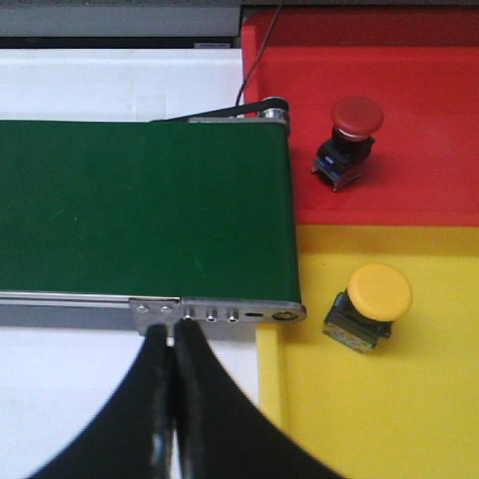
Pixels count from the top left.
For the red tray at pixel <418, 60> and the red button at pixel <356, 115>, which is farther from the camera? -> The red tray is further away.
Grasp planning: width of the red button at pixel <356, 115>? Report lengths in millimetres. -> About 37 mm, judging by the image.
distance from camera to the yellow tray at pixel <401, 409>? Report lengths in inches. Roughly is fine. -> Looks like 13 in.
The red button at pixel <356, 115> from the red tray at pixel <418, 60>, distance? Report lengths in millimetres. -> They're about 194 mm apart.
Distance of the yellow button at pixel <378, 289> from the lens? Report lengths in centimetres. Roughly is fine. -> It's roughly 30 cm from the lens.
